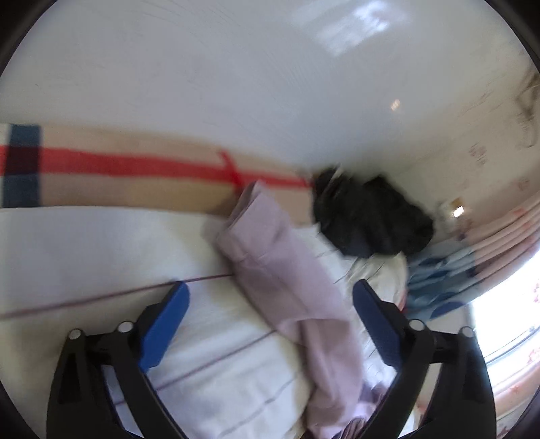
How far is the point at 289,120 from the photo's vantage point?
11.03 inches

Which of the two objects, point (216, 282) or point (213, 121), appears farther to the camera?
point (213, 121)

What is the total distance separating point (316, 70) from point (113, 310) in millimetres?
293

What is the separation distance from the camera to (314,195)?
466 millimetres

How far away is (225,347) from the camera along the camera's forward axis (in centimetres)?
12.8

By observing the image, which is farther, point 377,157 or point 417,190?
point 417,190

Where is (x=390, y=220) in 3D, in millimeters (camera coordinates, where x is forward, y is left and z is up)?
(579, -379, 19)

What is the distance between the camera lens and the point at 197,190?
0.618 ft

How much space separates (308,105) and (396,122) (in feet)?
0.983

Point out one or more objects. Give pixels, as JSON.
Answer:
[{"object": "lilac sleeve", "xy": [287, 284]}]

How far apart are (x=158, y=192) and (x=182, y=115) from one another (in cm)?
9.7

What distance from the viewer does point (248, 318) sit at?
15.7 centimetres

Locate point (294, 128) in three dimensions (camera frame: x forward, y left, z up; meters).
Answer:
(0.306, -0.039, 0.156)

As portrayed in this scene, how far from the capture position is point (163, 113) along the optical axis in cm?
16.8

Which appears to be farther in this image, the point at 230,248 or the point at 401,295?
the point at 401,295

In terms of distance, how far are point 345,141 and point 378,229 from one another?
0.241 metres

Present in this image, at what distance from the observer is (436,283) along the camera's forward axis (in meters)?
0.724

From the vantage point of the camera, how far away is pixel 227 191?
0.219m
